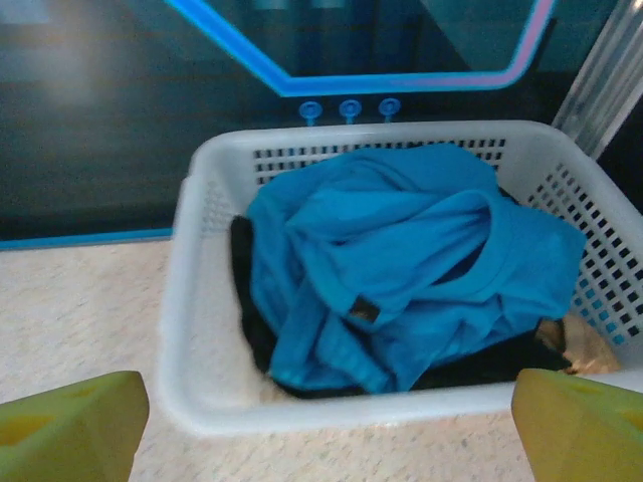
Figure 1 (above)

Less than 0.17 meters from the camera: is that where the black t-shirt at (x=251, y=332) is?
No.
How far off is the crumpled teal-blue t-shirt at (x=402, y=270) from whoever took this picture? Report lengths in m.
Around 0.236 meters.
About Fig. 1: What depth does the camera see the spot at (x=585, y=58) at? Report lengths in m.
Around 0.340 meters.
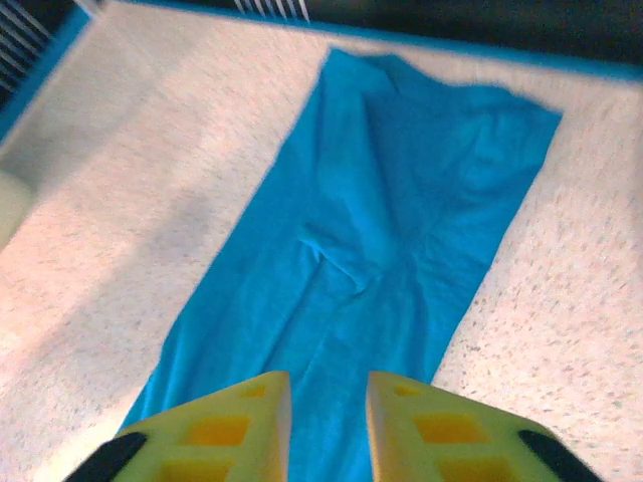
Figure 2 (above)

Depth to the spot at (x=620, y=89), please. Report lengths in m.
Around 0.361 meters.
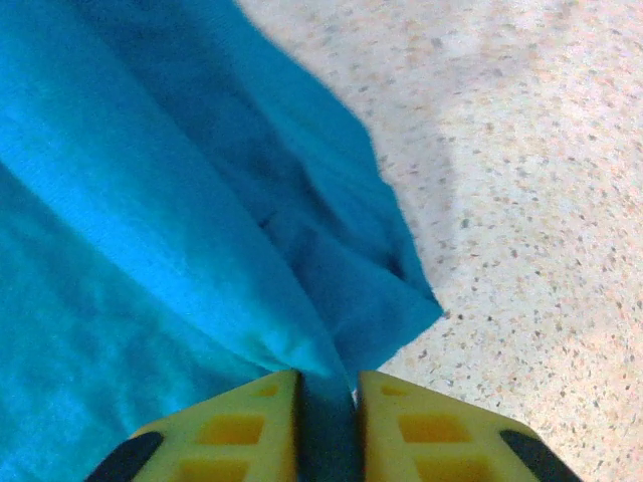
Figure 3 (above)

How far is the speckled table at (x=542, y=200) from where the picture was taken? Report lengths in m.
Around 0.170 meters.
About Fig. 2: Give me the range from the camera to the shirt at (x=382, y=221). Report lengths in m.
Around 0.358 meters.
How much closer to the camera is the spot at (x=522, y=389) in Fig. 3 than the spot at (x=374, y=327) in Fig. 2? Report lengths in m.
0.179 meters.
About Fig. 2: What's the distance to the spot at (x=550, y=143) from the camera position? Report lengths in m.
Around 0.362 meters.
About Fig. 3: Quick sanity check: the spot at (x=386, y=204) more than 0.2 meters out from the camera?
No.
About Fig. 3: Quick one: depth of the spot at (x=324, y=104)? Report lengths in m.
Around 0.132 meters.
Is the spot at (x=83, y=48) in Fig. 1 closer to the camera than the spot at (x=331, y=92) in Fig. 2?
Yes.
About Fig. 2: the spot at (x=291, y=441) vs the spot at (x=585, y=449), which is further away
The spot at (x=291, y=441).
